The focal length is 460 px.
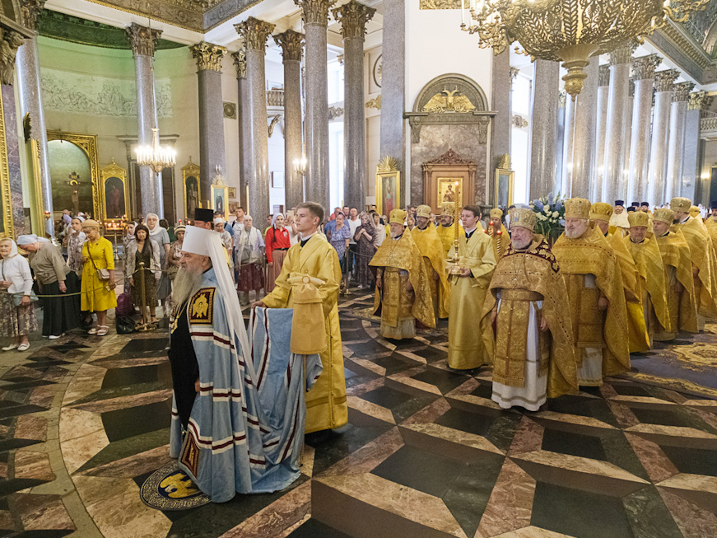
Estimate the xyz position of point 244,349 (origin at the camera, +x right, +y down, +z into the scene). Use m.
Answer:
(-0.73, 0.52, 2.94)

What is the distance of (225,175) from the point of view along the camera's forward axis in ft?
60.6

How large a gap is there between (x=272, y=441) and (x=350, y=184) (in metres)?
11.7

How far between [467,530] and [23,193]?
32.6ft

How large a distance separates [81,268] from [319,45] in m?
9.08

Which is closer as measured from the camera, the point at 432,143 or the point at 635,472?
the point at 635,472

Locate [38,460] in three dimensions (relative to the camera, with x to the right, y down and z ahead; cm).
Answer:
(-246, 147, 351)

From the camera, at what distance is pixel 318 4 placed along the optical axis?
42.2 ft

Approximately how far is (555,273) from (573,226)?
3.32ft

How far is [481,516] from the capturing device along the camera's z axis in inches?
113

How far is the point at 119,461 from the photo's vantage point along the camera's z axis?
11.4 ft

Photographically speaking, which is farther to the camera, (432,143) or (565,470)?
(432,143)

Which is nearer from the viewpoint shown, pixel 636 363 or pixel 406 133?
pixel 636 363

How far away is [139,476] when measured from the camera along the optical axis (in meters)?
3.29

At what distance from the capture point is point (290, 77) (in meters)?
16.0

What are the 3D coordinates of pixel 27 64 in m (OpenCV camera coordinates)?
(-8.72, -5.38, 11.97)

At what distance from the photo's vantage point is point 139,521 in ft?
9.16

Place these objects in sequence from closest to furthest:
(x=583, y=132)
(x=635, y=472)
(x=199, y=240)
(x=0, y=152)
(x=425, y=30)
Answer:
(x=199, y=240)
(x=635, y=472)
(x=0, y=152)
(x=425, y=30)
(x=583, y=132)

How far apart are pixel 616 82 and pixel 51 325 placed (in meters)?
20.4

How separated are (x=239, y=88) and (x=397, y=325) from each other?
15.9 meters

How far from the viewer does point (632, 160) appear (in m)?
21.0

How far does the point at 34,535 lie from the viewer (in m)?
2.66

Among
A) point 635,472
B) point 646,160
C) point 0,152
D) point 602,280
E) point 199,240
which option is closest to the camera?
point 199,240
